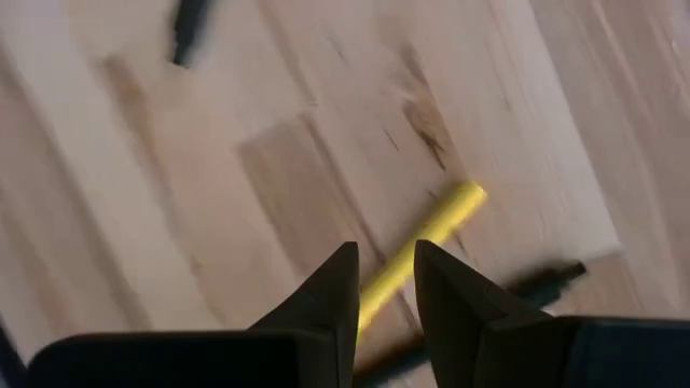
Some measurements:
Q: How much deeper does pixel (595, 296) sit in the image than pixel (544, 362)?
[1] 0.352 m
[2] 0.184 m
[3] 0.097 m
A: [3] 0.097 m
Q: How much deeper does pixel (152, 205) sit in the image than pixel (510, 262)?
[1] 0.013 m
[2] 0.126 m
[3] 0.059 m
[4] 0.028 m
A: [4] 0.028 m
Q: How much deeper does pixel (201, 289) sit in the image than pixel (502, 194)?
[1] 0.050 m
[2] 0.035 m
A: [2] 0.035 m
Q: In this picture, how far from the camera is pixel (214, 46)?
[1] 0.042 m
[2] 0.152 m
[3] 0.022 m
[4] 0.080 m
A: [2] 0.152 m
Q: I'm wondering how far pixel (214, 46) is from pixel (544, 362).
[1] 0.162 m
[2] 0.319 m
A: [1] 0.162 m
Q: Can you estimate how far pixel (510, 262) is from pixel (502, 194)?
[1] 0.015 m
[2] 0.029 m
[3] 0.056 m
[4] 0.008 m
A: [2] 0.029 m
